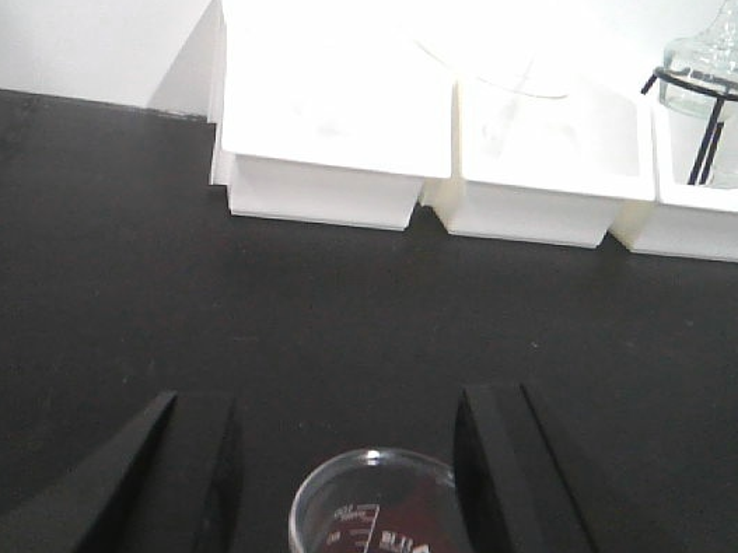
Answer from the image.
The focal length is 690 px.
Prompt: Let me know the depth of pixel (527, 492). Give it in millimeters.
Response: 88

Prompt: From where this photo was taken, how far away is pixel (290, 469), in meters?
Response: 0.282

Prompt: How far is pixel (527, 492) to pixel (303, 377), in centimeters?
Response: 25.3

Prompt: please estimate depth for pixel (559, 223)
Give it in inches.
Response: 20.7

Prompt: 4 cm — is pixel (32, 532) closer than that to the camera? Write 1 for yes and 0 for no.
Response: 0

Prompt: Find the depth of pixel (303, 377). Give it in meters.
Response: 0.335

